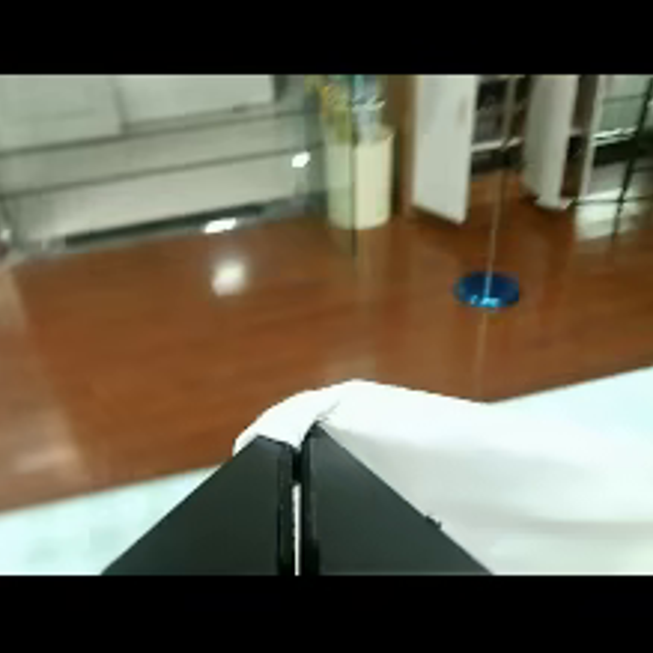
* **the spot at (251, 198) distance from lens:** 162.7 cm
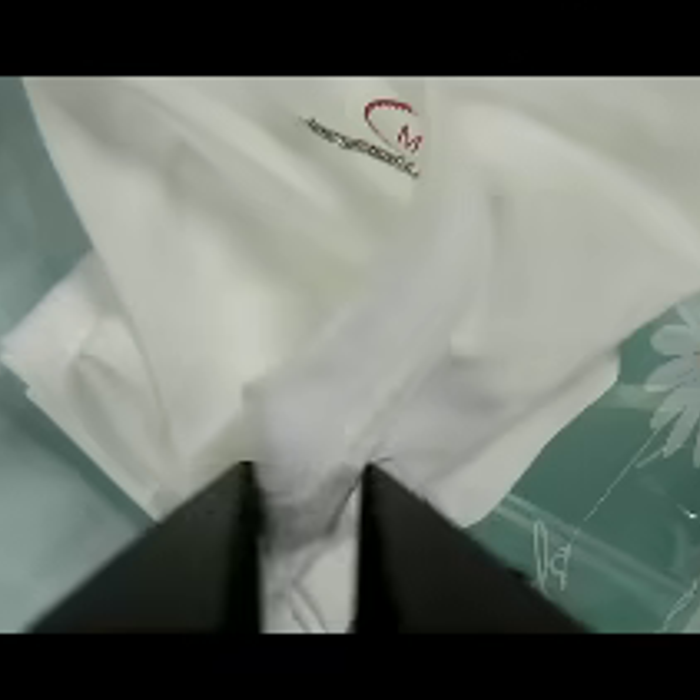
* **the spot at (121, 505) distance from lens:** 20.7 cm
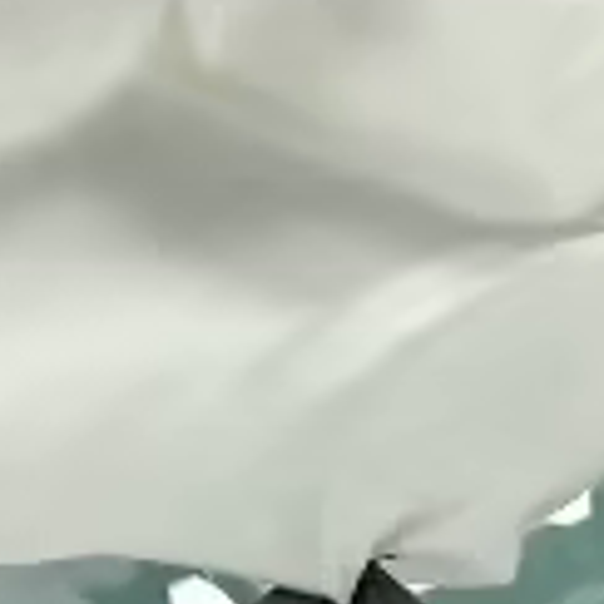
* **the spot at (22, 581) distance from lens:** 31.6 cm
